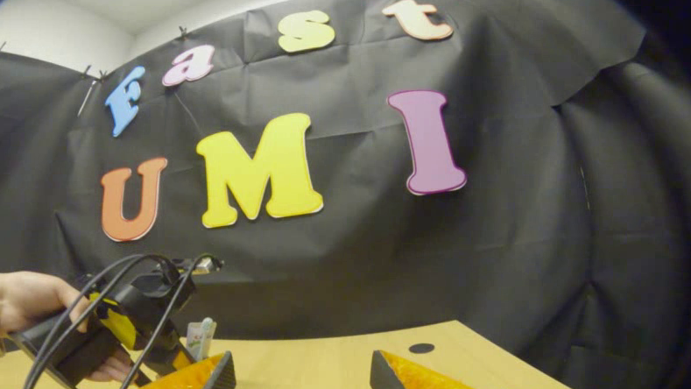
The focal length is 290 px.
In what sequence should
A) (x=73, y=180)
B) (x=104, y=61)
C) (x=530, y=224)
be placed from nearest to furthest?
(x=530, y=224) → (x=73, y=180) → (x=104, y=61)

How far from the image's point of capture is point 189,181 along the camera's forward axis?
0.755 meters

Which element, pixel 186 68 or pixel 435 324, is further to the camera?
pixel 186 68

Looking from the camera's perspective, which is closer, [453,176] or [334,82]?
[453,176]

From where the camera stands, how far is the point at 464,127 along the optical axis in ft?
2.198

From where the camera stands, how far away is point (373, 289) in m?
0.649

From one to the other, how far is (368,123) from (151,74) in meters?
0.980

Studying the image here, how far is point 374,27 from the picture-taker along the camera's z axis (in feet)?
2.762

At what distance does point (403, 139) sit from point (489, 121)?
0.256m

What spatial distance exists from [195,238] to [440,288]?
67.7 cm

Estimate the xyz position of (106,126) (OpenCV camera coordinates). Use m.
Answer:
(-1.007, -0.392, 0.854)

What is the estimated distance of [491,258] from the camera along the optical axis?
60.8 cm

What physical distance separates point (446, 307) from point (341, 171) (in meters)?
0.475

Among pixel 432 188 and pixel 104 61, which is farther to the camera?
pixel 104 61

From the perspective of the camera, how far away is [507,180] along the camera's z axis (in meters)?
0.630

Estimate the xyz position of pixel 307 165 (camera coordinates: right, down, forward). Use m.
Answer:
(-0.097, -0.089, 0.730)

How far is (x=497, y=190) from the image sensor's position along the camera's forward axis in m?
0.632

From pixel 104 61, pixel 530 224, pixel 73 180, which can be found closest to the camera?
pixel 530 224

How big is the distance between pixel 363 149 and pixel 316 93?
260 mm

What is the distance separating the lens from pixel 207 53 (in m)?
0.891

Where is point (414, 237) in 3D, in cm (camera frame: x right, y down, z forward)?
(16.8, 11.4, 65.2)

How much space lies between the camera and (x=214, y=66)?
2.861 feet

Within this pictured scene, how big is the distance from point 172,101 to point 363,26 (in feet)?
2.500
